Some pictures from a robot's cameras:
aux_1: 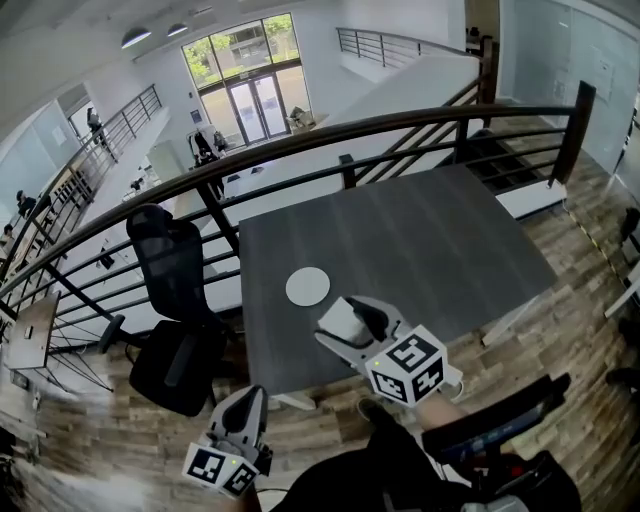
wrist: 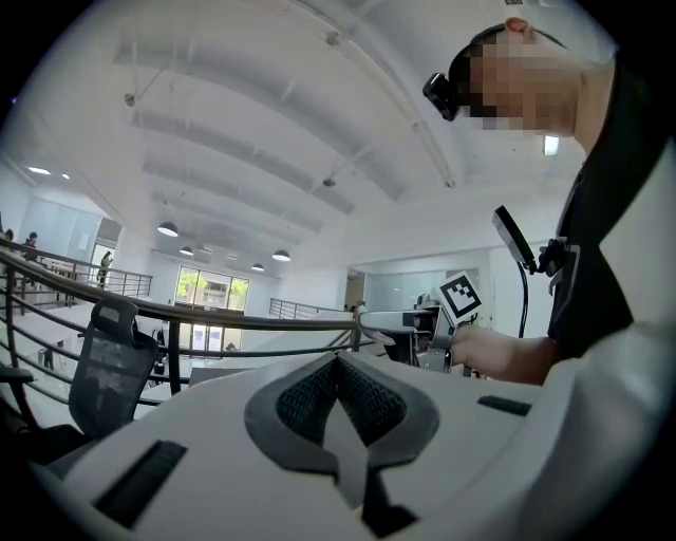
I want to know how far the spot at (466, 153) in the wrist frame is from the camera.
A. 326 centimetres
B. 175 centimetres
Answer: B. 175 centimetres
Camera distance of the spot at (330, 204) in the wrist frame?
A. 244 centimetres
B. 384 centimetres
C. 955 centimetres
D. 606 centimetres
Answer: B. 384 centimetres
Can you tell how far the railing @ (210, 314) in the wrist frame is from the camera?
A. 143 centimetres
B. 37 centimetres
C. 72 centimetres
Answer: C. 72 centimetres
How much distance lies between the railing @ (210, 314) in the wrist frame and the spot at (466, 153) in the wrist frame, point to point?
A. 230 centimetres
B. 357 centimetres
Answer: B. 357 centimetres
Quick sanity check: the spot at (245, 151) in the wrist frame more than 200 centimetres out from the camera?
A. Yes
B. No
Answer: A. Yes
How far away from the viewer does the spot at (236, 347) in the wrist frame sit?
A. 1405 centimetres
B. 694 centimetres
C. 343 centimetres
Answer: B. 694 centimetres
